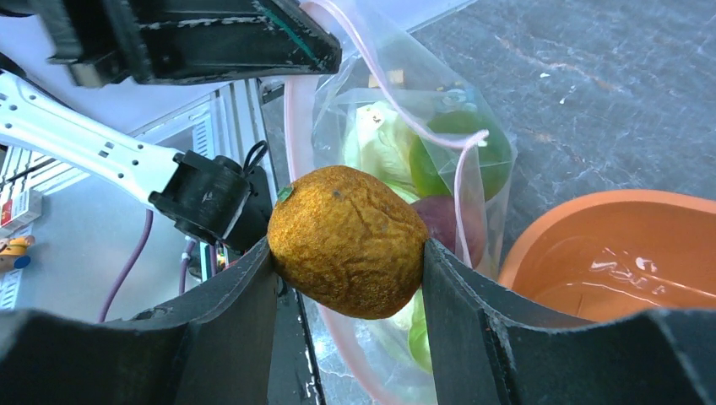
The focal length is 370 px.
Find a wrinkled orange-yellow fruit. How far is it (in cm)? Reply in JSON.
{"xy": [347, 240], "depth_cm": 12.0}
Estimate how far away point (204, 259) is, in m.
0.494
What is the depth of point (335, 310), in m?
0.131
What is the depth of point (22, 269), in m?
0.598
